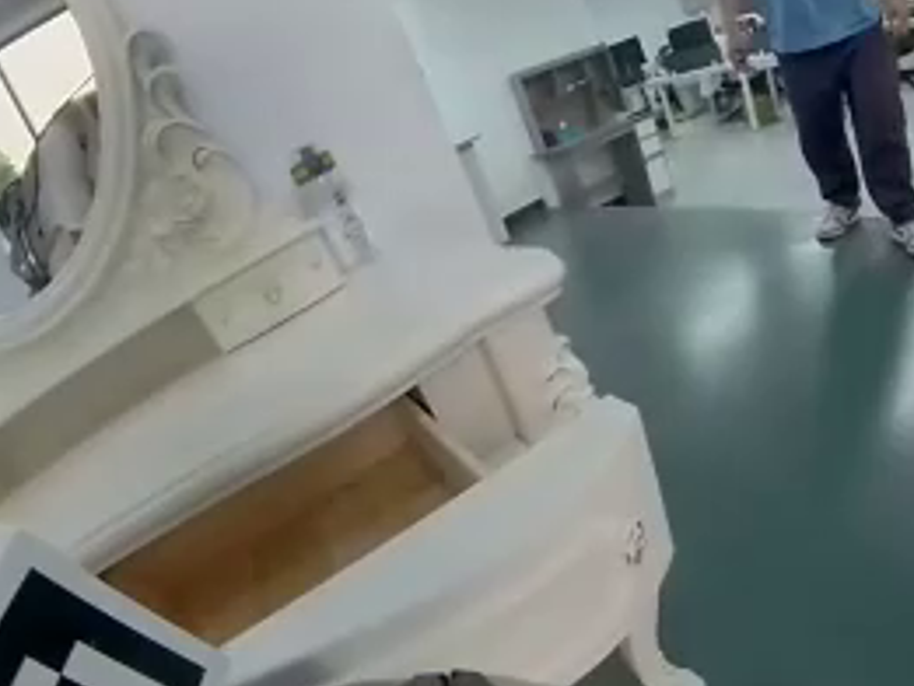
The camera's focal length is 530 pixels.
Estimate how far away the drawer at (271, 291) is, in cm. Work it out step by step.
Actual span ≈ 16.4 cm
Endpoints: (209, 327), (331, 257)
Span in pixels = sqrt((331 - 209)^2 + (327 - 257)^2) = 141 px
Distance from the camera = focal length * actual span / span in pixels = 530 * 16.4 / 141 = 61.6 cm
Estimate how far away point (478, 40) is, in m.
3.27
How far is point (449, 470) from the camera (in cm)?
39.7
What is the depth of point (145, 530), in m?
0.34
